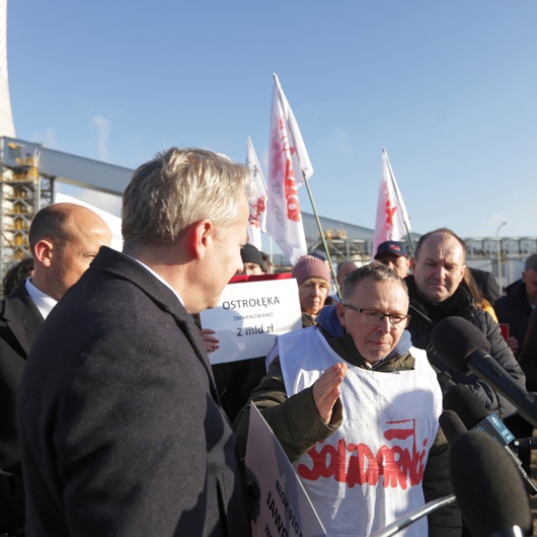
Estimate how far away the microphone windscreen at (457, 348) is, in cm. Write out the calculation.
Opposite edges: (433, 330), (469, 367)
Actual span across the line of sight ≈ 13.0 cm
Span in pixels = sqrt((469 - 433)^2 + (367 - 330)^2) = 52 px
Focal length ≈ 570 px
Depth = focal length * actual span / span in pixels = 570 * 13.0 / 52 = 142.5 cm
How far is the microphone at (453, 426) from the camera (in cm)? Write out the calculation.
Opposite edges: (442, 411), (458, 437)
Actual span across the line of sight ≈ 8.4 cm
Span in pixels = sqrt((458 - 442)^2 + (437 - 411)^2) = 31 px
Depth = focal length * actual span / span in pixels = 570 * 8.4 / 31 = 154.5 cm
